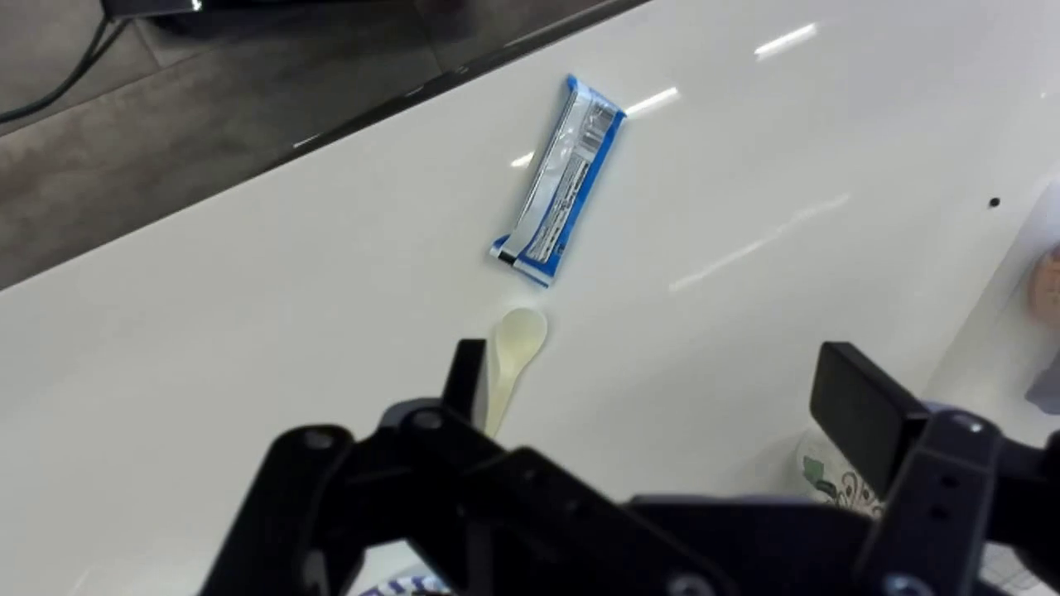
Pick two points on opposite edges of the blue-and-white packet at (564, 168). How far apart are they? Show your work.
Physical span ≈ 13.1 cm
Edges: (519, 270), (598, 93)
Apparent span = sqrt((598 - 519)^2 + (270 - 93)^2) = 194 px
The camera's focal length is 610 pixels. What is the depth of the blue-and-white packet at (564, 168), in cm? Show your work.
Distance from the camera = focal length * physical span / apparent span = 610 * 13.1 / 194 = 41.2 cm
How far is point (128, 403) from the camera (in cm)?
39.1
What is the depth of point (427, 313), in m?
0.429
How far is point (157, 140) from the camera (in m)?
1.061
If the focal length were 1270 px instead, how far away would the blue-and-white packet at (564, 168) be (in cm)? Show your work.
Distance from the camera = focal length * physical span / apparent span = 1270 * 13.1 / 194 = 85.8 cm
